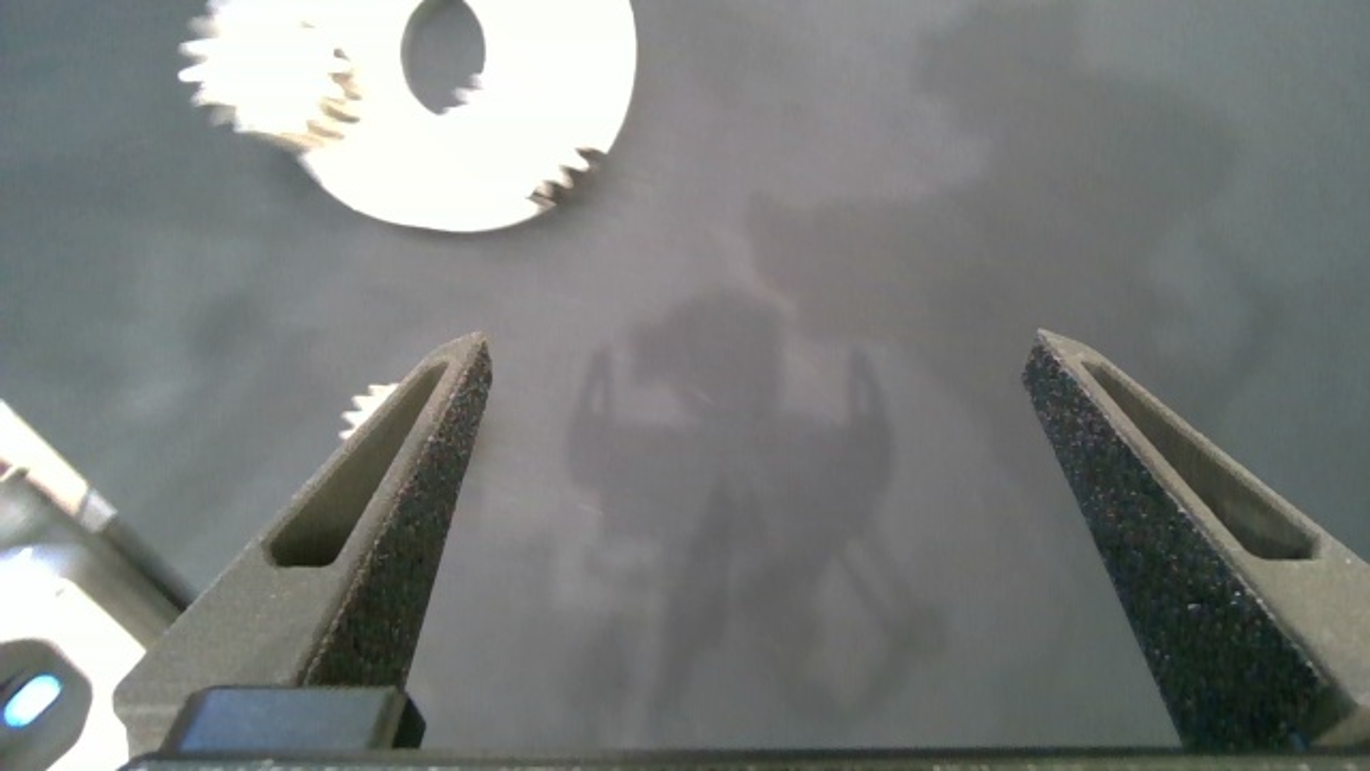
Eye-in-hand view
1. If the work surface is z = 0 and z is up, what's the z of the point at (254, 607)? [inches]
~8.7 inches
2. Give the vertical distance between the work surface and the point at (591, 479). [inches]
~0.0 inches
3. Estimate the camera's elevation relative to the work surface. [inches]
~11.3 inches
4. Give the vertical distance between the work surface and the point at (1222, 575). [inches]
~8.2 inches
